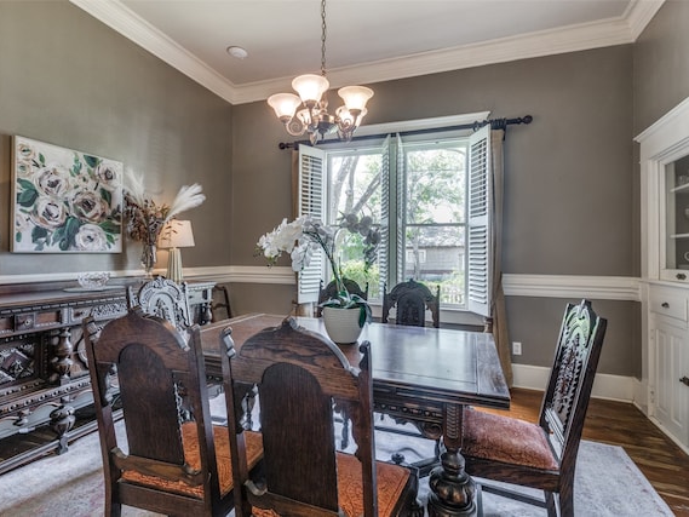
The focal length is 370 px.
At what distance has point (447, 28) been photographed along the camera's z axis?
322 centimetres

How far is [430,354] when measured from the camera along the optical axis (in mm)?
1699

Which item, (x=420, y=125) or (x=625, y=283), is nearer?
(x=625, y=283)

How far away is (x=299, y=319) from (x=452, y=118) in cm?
245

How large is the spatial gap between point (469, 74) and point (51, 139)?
11.6 feet

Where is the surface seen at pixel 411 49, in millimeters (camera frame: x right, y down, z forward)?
(639, -2013, 3547)

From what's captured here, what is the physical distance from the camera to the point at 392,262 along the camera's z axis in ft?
12.4

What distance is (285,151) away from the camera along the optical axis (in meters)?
4.21

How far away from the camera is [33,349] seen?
2.11 m

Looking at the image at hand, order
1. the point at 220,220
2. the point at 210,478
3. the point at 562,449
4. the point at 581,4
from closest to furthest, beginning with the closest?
1. the point at 210,478
2. the point at 562,449
3. the point at 581,4
4. the point at 220,220

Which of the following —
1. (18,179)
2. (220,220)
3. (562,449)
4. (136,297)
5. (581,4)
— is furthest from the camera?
(220,220)

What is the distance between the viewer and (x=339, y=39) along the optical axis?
132 inches

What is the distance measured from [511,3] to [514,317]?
2.61 meters

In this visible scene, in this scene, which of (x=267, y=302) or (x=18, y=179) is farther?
(x=267, y=302)

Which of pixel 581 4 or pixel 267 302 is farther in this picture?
pixel 267 302

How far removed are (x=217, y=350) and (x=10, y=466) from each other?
1.48m

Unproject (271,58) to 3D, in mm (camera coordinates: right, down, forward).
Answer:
(-735, -2018, 3710)

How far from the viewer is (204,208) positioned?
159 inches

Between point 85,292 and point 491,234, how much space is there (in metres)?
3.18

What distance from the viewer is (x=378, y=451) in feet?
7.63

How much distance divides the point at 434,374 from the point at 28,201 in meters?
2.77

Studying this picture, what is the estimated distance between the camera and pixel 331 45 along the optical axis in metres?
3.46

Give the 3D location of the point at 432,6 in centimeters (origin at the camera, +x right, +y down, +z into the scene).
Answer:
(70, -199, 292)
